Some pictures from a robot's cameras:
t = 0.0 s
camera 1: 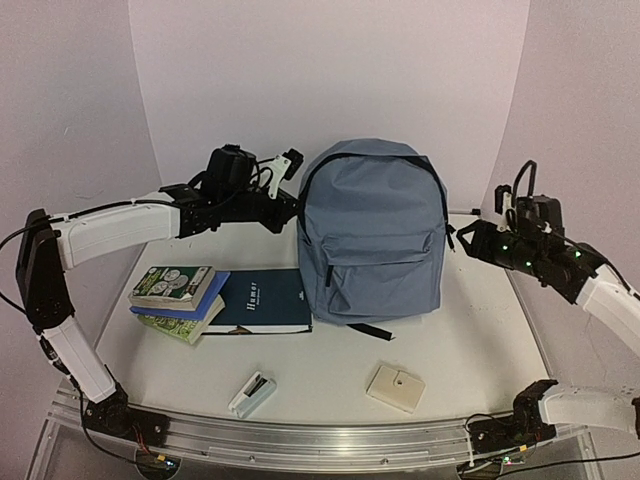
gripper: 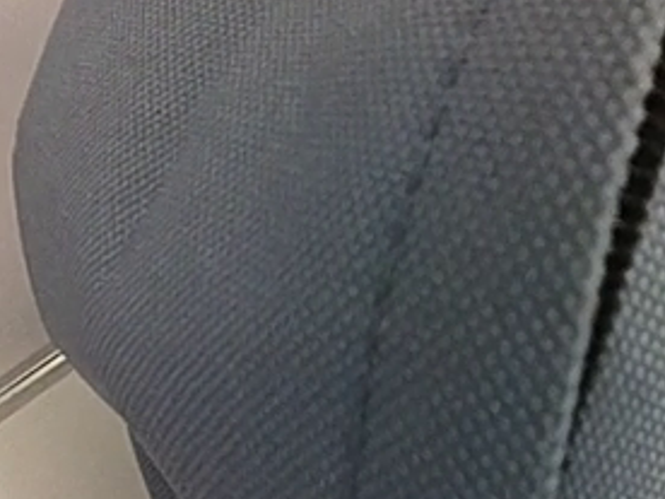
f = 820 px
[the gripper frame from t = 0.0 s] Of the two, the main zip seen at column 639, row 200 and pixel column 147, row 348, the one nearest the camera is the main zip seen at column 639, row 200.
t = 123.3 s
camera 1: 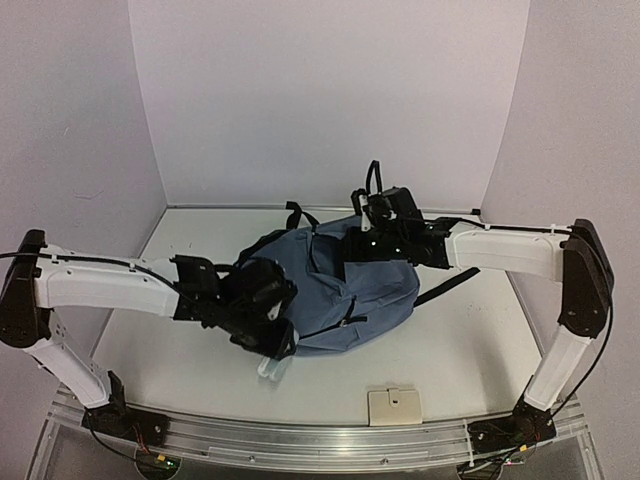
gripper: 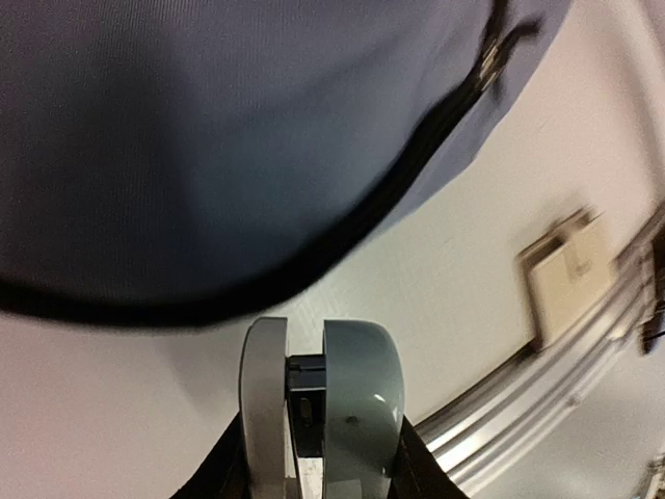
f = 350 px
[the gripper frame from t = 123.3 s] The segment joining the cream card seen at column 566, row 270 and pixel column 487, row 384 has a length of 10.4 centimeters.
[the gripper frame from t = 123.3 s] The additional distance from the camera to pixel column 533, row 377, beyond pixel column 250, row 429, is 16.4 centimeters.
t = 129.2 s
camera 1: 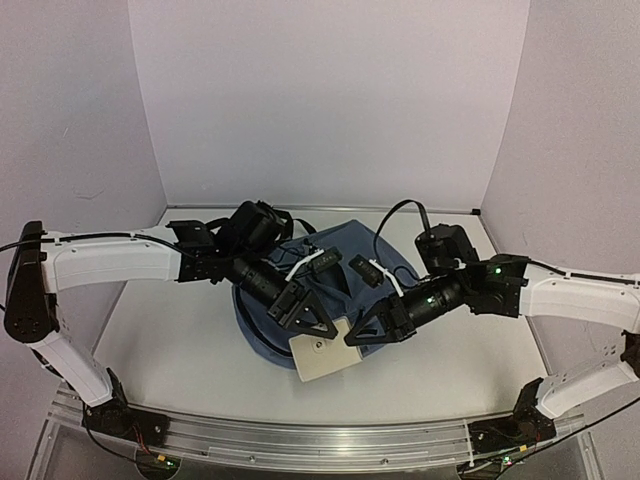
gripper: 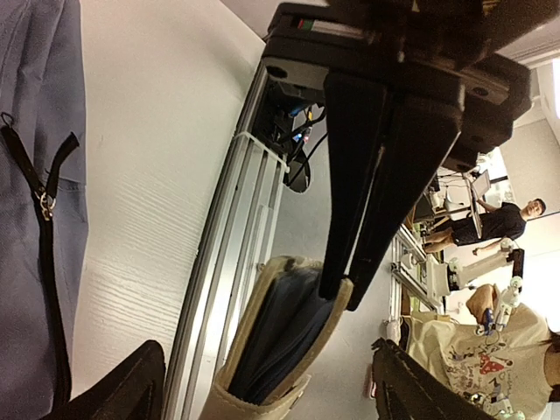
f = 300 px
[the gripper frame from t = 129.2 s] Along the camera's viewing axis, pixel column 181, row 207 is 32.1 centimeters out.
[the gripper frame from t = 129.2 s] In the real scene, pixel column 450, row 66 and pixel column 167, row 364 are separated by 32.3 centimeters, point to point.
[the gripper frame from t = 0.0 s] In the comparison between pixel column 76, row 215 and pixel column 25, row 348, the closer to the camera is pixel column 76, row 215.
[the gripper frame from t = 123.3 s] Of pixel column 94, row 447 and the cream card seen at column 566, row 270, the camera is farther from the cream card seen at column 566, row 270.
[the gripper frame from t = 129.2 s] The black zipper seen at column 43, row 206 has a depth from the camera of 14.7 centimeters.
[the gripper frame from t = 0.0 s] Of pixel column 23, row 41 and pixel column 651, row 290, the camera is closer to pixel column 651, row 290.
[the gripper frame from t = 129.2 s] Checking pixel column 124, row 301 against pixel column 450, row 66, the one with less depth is pixel column 450, row 66.
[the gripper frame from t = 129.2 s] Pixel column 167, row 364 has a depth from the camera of 26.2 centimeters.
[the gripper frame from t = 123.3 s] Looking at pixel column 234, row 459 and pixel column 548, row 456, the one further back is pixel column 548, row 456.
